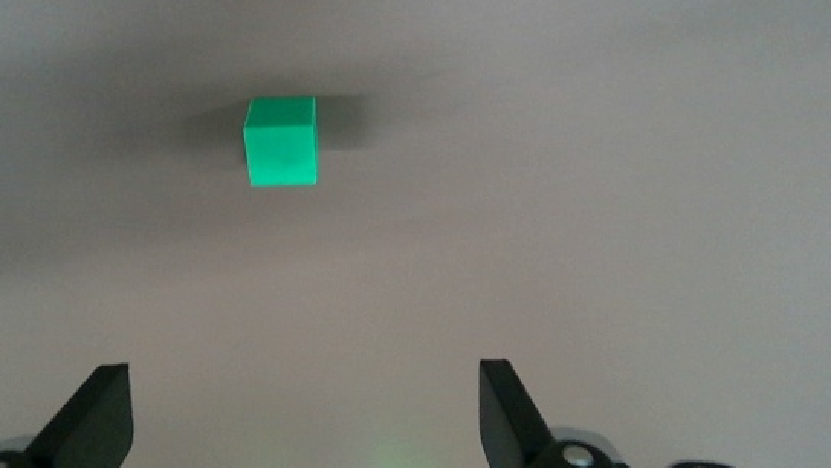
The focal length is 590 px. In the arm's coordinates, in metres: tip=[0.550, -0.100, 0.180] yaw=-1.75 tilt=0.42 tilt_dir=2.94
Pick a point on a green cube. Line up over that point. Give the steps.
Green cube: pixel (278, 127)
Where the gripper would land: (325, 90)
Gap right in the image: about -0.022 m
Gap up in the image: about -0.005 m
Image right, in the arm's axes = (cos(yaw), sin(yaw)) = (cos(-1.75), sin(-1.75)) = (-0.178, -0.984)
Image up, in the arm's axes = (-sin(yaw), cos(yaw)) = (0.984, -0.178)
Move = gap right * image right + gap up * image up = -0.022 * (-0.178, -0.984) + (-0.005) * (0.984, -0.178) = (-0.001, 0.023) m
New position = tip + move = (0.550, -0.100) + (-0.001, 0.023) = (0.549, -0.077) m
Length of the move = sqrt((-0.001)^2 + 0.023^2) = 0.023 m
Already lined up (within 0.02 m)? 0.023 >= 0.02, so no
